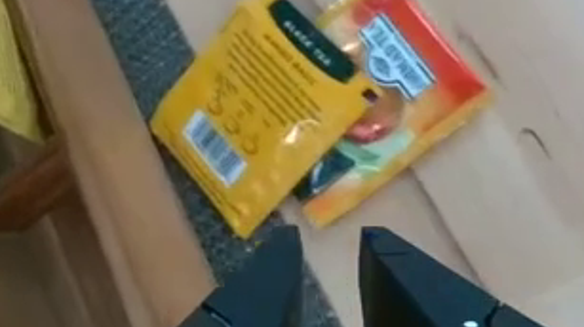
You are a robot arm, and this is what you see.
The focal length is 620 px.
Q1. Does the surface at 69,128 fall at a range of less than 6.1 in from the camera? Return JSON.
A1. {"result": false}

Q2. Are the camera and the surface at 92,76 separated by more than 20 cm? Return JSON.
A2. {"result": true}

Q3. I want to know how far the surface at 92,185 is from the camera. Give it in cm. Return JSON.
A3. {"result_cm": 20.4}

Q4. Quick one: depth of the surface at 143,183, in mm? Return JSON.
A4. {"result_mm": 230}

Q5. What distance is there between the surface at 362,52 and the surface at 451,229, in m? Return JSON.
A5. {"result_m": 0.068}

